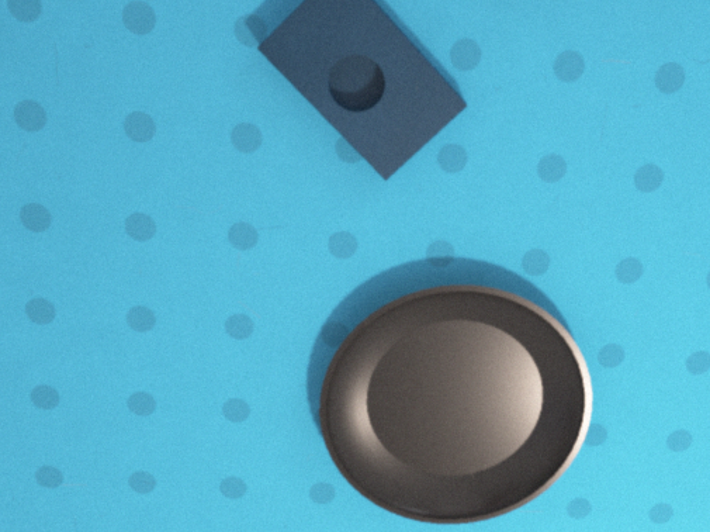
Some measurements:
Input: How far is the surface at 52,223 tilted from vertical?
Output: ~90°.
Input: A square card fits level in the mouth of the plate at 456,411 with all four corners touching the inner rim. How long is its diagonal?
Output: ~0.13 meters.
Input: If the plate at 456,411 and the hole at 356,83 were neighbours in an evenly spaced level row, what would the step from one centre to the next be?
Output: ~0.16 meters.
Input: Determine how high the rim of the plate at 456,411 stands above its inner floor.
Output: ~0.01 meters.
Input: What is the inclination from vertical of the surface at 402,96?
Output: ~90°.
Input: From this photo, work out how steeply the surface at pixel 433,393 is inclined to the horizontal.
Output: ~0°.
